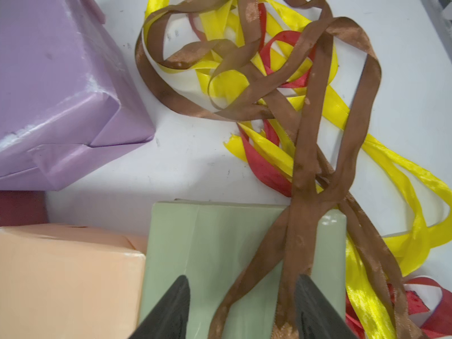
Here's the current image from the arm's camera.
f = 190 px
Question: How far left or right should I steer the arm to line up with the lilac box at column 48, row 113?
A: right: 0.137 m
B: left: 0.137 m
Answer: B

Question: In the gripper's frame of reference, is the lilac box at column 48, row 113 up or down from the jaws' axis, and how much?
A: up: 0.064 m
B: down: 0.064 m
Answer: A

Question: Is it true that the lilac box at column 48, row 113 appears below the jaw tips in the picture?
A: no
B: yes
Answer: A

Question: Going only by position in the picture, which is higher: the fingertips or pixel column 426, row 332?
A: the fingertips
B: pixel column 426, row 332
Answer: A

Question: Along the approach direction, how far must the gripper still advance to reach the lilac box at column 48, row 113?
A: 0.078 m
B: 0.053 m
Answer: A

